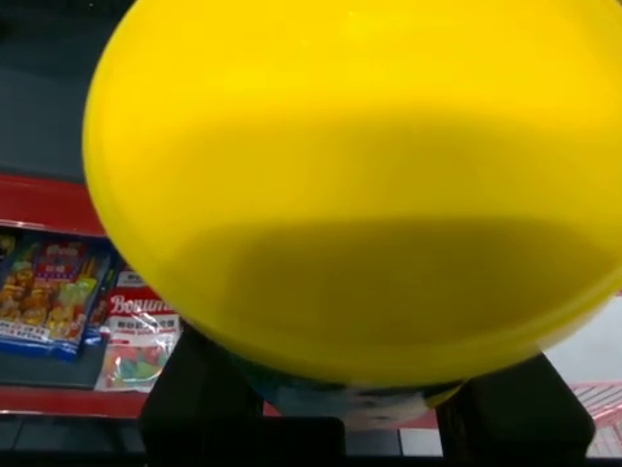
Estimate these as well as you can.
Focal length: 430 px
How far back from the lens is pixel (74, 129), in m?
Around 0.374 m.

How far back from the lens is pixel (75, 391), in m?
Around 0.606 m.

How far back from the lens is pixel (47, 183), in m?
Around 0.325 m.

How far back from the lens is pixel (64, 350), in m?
Around 0.618 m.

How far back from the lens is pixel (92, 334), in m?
Around 0.651 m.

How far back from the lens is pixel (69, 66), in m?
Around 0.440 m.

